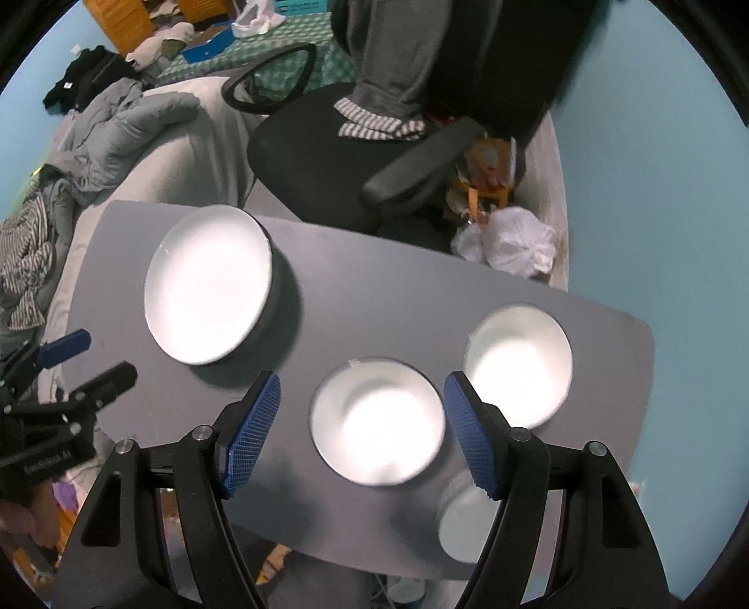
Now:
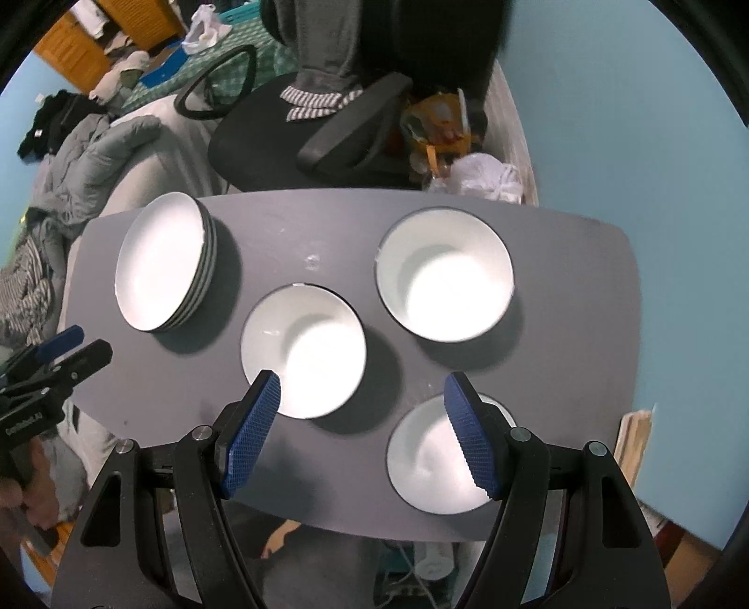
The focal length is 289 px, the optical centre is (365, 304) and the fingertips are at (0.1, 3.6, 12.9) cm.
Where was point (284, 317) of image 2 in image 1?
[353, 381]
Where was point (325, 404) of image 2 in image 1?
[387, 474]
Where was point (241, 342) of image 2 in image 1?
[312, 411]
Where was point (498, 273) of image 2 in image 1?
[556, 372]
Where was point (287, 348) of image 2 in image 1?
[347, 410]
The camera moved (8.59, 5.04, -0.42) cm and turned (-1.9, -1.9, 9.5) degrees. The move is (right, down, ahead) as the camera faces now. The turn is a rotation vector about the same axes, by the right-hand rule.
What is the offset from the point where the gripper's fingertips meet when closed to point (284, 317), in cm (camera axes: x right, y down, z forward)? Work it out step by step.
Same point in image 1: (353, 381)
Lens distortion: small
Without the rotation = (353, 381) rotated by (1.9, 1.9, -9.5) degrees = (375, 371)
Disparity in x = 375 - 284 = 91 px
Pixels from centre = 375 - 365 = 10 px
Depth = (focal length * move right - pixels from centre * move ahead) / disparity = (289 * 8.59 - 10 * (-0.42)) / 91 = (2482.51 - (-4.2)) / 91 = 2486.71 / 91 = 27.3 cm
Right of the camera ~ -7.8 cm
Down from the camera ~ 1.3 cm
From the fingertips = (right, down, depth) - fingertips = (-7.8, 1.3, 27.3) - (0.1, 3.6, 12.9) = (-7.9, -2.3, 14.4) cm
Between the fingers? no
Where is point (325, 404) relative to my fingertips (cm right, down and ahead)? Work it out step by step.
Same point in image 1: (387, 474)
Lens distortion: too large to triangulate
Depth by eye ~ 23.2 cm
Right of the camera ~ -3.4 cm
Down from the camera ~ 8.4 cm
From the fingertips = (right, down, depth) - fingertips = (-3.4, 8.4, 23.2) - (0.1, 3.6, 12.9) = (-3.5, 4.8, 10.3) cm
Between the fingers? no
